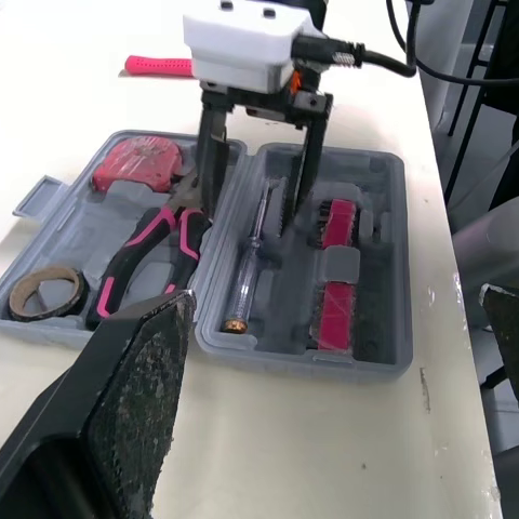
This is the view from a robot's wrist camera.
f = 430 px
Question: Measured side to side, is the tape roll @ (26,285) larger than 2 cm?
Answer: Yes.

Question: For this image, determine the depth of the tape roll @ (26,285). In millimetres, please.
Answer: 248 mm.

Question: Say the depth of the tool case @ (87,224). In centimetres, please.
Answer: 29 cm.

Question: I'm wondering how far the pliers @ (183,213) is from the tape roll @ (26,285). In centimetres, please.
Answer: 10 cm.

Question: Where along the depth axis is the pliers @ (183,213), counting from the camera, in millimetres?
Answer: 283 mm.

